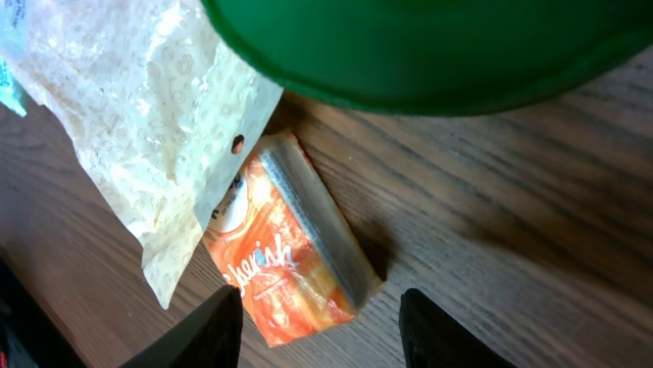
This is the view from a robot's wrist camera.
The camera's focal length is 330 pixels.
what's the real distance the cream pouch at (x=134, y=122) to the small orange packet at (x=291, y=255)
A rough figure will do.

0.10 meters.

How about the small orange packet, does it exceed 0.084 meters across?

No.

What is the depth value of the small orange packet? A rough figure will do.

0.12 meters.

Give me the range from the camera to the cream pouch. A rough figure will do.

0.15 meters.

